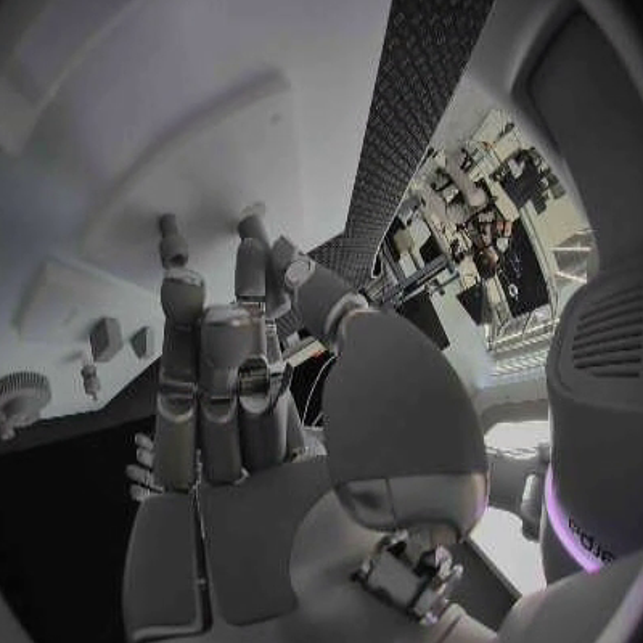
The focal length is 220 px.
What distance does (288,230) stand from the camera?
17.0cm

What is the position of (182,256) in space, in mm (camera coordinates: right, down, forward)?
(-62, -24, 83)

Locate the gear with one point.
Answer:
[21, 397]

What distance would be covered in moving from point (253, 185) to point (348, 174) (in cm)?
7.8

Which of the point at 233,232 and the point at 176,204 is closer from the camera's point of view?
the point at 176,204

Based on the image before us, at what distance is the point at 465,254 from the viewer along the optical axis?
7.753ft

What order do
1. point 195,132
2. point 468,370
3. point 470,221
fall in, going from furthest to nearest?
point 468,370 > point 470,221 > point 195,132

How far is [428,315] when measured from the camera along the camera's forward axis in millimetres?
1185

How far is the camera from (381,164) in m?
0.166

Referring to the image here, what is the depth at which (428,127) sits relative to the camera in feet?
0.478

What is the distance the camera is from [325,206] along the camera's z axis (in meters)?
0.171

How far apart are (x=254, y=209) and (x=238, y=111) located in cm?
5.8

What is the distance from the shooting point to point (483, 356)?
3.177m

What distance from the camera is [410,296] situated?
4.016 ft

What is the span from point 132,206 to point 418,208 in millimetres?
1364

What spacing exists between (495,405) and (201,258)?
4078mm

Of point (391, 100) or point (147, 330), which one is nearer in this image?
point (391, 100)

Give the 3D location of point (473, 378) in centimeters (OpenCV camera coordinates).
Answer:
(269.3, 77.7, 322.7)
